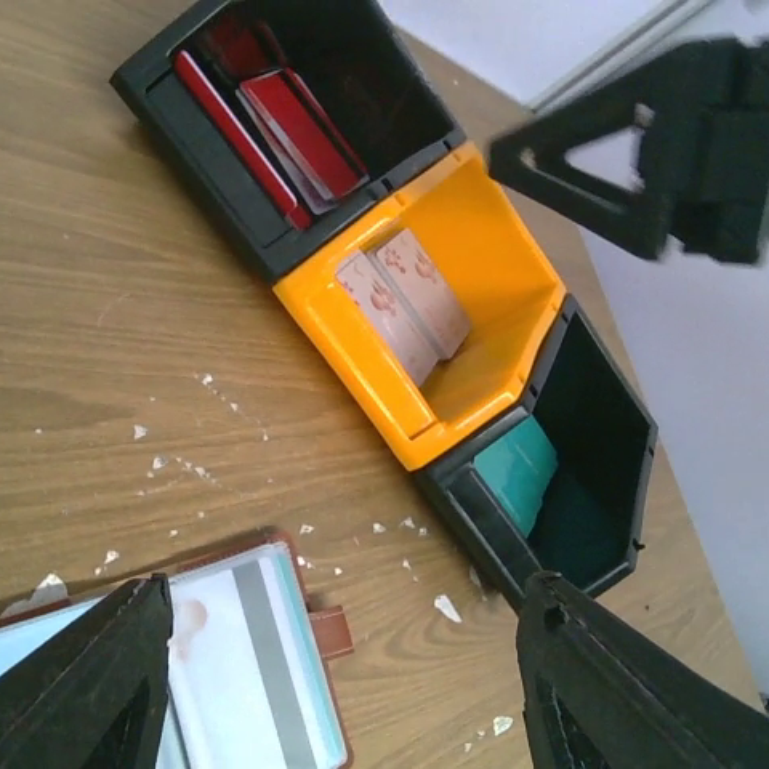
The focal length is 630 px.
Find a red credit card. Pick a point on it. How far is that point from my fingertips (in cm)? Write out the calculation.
Where the fingertips would meet: at (343, 616), depth: about 9.5 cm
Red credit card: at (193, 79), depth: about 28.7 cm
Ahead = object depth - fingertip depth = 28.7 - 9.5 = 19.2 cm
Right of the fingertips: about -6.8 cm
Down from the fingertips: about -17.8 cm
Distance = sqrt(ahead^2 + right^2 + down^2) = sqrt(19.2^2 + (-6.8)^2 + (-17.8)^2) = 27.1 cm
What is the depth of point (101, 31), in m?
0.329
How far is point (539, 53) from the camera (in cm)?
71.6
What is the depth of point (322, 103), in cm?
41.8
